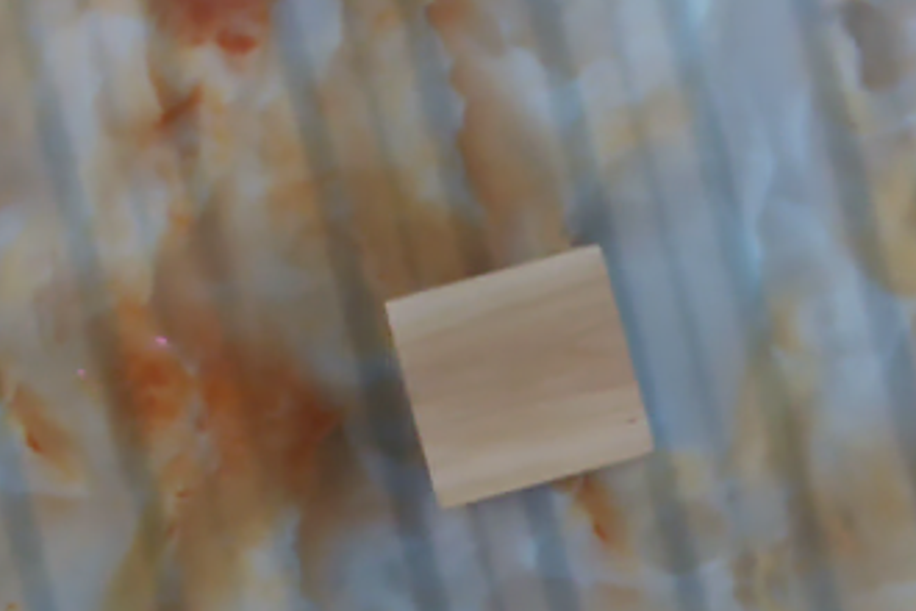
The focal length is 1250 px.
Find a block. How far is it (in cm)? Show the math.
Pixel: (512, 337)
Edge pixels: (411, 406), (625, 348)
Span in the image = sqrt((625 - 411)^2 + (406 - 348)^2) = 222 px
True span ≈ 6.0 cm
Depth = focal length * true span / span in the image = 1250 * 6.0 / 222 = 33.8 cm
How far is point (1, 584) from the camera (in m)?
0.40
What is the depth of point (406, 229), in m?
0.40
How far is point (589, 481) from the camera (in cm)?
39.5
